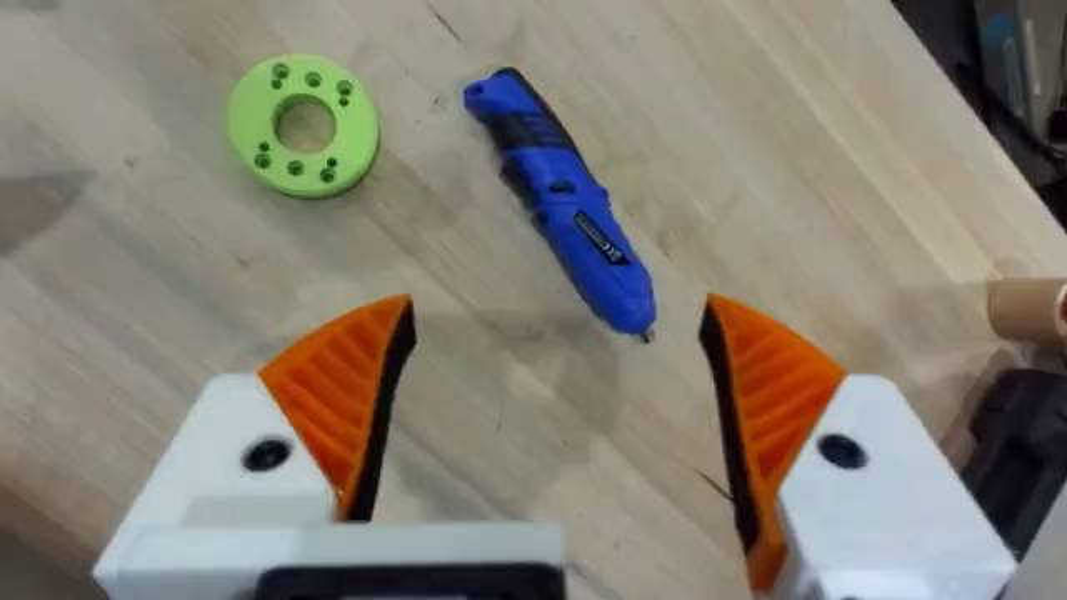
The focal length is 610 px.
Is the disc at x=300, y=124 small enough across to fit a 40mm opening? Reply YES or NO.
NO
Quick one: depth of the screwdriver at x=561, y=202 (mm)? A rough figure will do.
404
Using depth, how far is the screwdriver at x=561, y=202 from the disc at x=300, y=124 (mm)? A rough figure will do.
175
